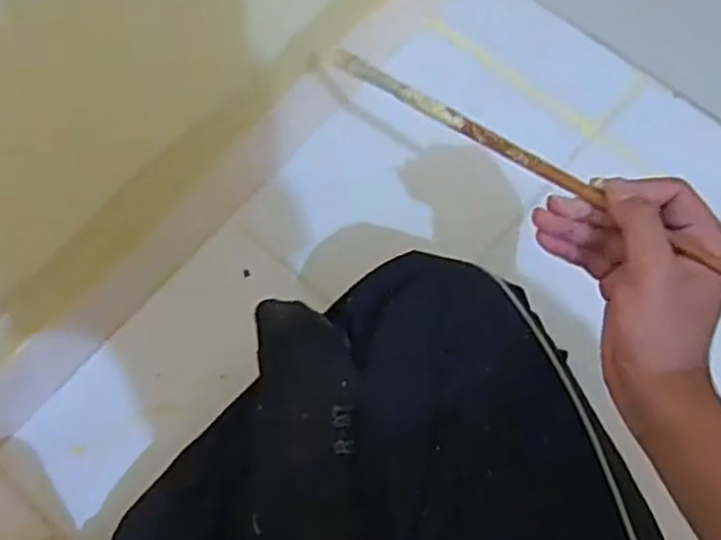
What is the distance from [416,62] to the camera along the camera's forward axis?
723mm

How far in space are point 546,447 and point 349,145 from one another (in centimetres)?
35.7

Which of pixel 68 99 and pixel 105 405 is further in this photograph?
pixel 105 405

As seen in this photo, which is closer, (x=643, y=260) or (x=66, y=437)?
(x=643, y=260)

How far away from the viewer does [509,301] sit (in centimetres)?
51.7

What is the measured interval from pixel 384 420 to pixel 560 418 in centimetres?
11.7

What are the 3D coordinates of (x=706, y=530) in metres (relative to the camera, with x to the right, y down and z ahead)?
(0.191, 0.144, 0.401)

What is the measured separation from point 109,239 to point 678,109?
557mm

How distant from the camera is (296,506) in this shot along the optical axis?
457mm

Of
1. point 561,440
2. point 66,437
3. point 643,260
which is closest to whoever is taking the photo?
point 643,260

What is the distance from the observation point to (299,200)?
0.690 m

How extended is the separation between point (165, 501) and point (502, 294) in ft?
0.949

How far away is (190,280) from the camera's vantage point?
0.654 meters

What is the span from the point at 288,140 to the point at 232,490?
352mm

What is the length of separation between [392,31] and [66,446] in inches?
19.31

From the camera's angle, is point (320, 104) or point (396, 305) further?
point (320, 104)

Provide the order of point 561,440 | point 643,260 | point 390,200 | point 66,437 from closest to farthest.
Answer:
point 643,260, point 561,440, point 66,437, point 390,200

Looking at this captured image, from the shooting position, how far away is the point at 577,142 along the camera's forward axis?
2.273 ft

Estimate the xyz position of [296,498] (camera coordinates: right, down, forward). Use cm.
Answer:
(-4.1, 14.9, 45.9)

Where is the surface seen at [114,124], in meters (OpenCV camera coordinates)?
(-0.172, -0.102, 0.487)

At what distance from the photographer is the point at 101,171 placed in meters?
0.485

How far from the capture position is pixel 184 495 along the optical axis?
50.5 cm

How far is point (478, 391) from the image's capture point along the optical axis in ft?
1.574
